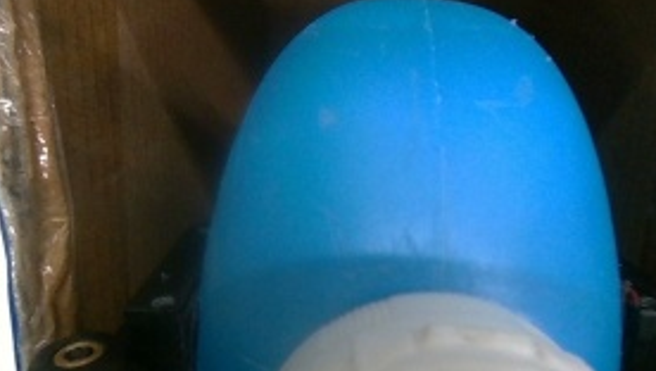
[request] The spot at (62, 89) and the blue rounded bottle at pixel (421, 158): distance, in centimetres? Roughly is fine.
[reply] 5 centimetres
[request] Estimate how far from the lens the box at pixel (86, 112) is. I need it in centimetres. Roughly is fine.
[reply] 8 centimetres
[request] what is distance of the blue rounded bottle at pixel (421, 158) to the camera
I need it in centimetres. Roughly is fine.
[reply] 7 centimetres
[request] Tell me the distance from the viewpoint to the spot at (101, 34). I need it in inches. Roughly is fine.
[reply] 3 inches
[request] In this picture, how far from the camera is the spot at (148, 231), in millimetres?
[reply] 86 millimetres
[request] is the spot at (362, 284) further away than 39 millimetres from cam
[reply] yes
